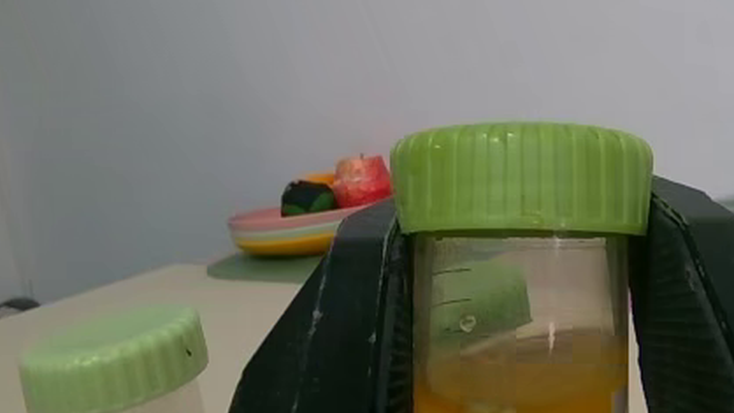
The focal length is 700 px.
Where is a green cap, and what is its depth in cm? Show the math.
Pixel: (118, 361)
Endpoints: (23, 386), (204, 341)
Apparent size = sqrt((204 - 23)**2 + (386 - 341)**2) = 187 px
Physical size ~ 3.7 cm
Depth = focal length * physical size / apparent size = 700 * 3.7 / 187 = 13.9 cm
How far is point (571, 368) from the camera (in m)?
0.081
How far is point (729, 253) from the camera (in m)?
0.073
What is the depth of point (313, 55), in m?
0.848
